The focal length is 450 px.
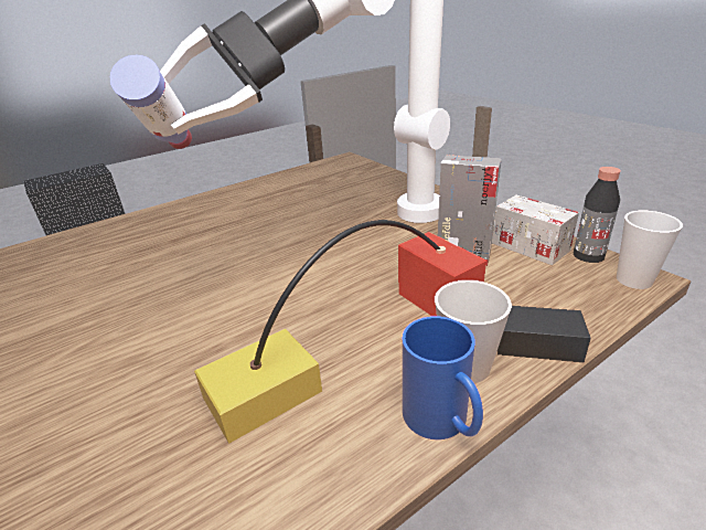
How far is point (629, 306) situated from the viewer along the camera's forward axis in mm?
676

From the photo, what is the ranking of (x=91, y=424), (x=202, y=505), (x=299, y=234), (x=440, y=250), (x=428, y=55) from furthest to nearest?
1. (x=299, y=234)
2. (x=428, y=55)
3. (x=440, y=250)
4. (x=91, y=424)
5. (x=202, y=505)

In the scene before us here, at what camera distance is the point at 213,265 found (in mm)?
850

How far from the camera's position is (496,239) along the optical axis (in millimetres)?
847

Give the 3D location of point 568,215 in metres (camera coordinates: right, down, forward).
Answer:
(0.366, -0.083, 0.769)

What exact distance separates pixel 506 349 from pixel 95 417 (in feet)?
1.719

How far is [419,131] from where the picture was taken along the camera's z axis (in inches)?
33.58

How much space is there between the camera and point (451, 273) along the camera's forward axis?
61.0 centimetres

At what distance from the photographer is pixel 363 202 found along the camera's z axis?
105.9 centimetres

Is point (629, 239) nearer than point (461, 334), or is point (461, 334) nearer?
point (461, 334)

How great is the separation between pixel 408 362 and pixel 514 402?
0.165m

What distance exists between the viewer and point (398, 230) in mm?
929

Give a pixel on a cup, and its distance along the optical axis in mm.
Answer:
(645, 246), 668 mm

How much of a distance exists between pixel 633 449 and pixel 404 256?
4.201 ft

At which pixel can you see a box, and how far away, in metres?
(545, 335), 0.572 metres

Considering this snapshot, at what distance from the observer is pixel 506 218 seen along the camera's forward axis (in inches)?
31.99

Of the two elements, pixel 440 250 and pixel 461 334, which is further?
pixel 440 250

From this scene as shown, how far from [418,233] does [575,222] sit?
330 millimetres

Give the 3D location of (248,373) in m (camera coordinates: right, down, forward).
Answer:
(-0.122, 0.127, 0.530)
